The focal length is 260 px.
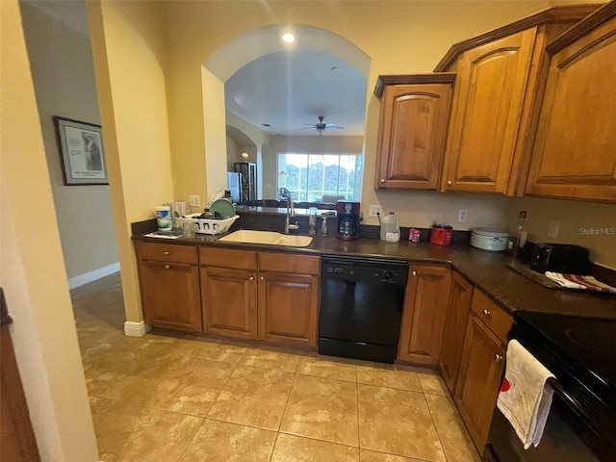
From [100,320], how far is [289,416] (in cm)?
209

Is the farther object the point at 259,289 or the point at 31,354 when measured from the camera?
the point at 259,289

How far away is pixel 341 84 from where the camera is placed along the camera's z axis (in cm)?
397

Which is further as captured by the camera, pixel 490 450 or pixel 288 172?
pixel 288 172

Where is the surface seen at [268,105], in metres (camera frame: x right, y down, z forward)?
(-0.78, -2.47, 5.14)

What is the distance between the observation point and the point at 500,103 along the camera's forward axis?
1.57 meters

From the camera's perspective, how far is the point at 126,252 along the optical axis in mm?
2123

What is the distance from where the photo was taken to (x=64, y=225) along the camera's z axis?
9.89 ft

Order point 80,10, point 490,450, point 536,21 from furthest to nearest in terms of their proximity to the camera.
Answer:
point 80,10, point 536,21, point 490,450

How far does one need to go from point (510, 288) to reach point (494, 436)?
0.67 meters

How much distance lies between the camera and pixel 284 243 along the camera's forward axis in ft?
7.71

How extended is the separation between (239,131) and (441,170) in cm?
576

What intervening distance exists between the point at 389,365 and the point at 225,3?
10.4ft

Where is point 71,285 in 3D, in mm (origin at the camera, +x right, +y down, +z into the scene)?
(-2796, 644, 3096)

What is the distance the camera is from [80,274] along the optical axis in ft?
10.6

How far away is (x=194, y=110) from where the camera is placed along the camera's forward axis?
2332mm

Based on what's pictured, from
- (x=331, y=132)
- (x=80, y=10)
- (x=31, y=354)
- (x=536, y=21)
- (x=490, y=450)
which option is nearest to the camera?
(x=31, y=354)

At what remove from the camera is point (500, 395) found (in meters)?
1.06

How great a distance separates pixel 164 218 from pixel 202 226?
0.37 meters

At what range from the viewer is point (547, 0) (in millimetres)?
1798

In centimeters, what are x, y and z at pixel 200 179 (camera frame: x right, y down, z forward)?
(-101, -48, 246)

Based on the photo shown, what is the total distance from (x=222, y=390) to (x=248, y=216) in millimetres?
1444

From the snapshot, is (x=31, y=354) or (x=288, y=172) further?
(x=288, y=172)
